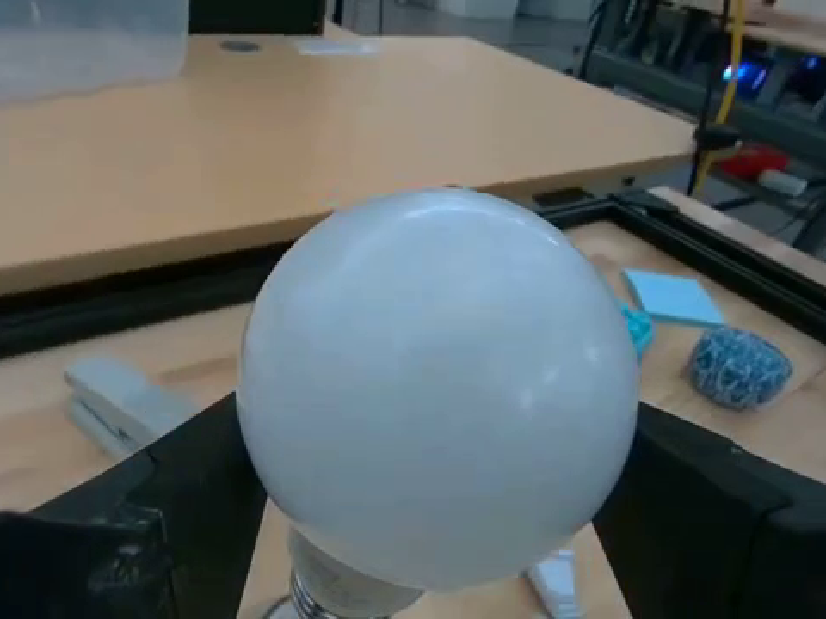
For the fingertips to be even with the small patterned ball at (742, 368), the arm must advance 26.0 cm.
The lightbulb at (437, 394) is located 4.3 cm from the end effector's fingertips.
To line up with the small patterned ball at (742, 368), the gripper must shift right.
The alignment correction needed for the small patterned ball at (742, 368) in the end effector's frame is 25.2 cm to the right and 11.4 cm down.
